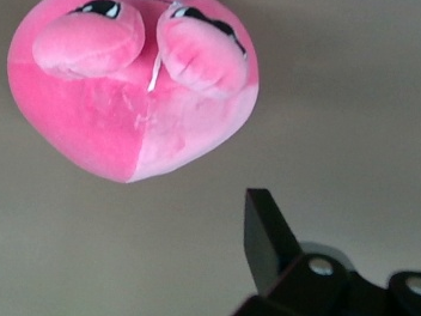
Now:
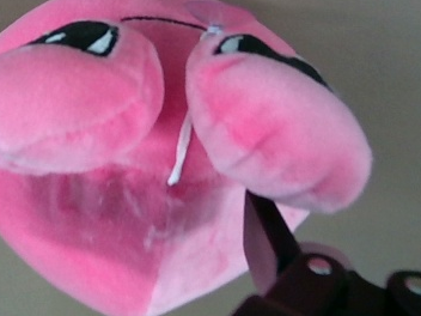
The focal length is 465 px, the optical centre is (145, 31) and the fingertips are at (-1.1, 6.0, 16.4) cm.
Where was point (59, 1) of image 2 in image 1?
out of view
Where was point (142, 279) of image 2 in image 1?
[133, 146]
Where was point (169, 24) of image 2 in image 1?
[149, 0]
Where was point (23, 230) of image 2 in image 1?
[61, 124]
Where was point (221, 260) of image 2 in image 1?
[181, 141]
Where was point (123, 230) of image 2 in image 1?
[122, 119]
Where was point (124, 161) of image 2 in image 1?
[123, 78]
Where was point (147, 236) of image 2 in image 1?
[136, 120]
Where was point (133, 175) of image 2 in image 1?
[128, 86]
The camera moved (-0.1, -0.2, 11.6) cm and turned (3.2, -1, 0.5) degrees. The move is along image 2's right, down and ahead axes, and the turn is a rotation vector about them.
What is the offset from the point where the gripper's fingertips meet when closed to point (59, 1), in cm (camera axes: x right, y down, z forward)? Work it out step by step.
In image 1: out of view, so can't triangulate
Depth ≈ 20.5 cm
Right of the camera = (x - centre x) · depth / focal length = (59 - 145) · 20.5 / 465 = -3.8 cm
Down from the camera = (y - centre y) · depth / focal length = (1 - 31) · 20.5 / 465 = -1.3 cm
From the fingertips = (right, down, depth) - fingertips = (-3.8, -1.3, 20.5) - (-1.1, 6.0, 16.4) = (-2.7, -7.3, 4.1) cm
Would closing now pinch that exact spot? no
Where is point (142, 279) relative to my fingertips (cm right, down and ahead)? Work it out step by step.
In image 1: (133, 146)
Lens distortion: small
With the camera's turn undone = (133, 146) rotated by (-3.2, 1, -0.5) degrees = (142, 174)
Disparity in y = 174 - 279 = -105 px
Pixels from centre = 174 - 31 = 143 px
Depth = (focal length · move down - pixels from centre · move ahead) / disparity = (465 · (-0.2) - 143 · 11.6) / (-105) = (-93 - 1658.8) / (-105) = -1751.8 / (-105) = 16.7 cm
Right of the camera = (x - centre x) · depth / focal length = (142 - 145) · 16.7 / 465 = -0.1 cm
Down from the camera = (y - centre y) · depth / focal length = (279 - 31) · 16.7 / 465 = 8.9 cm
From the fingertips = (right, down, depth) - fingertips = (-0.1, 8.9, 16.7) - (-1.1, 6.0, 16.4) = (1.0, 2.9, 0.3) cm
Would closing now pinch that exact spot? no
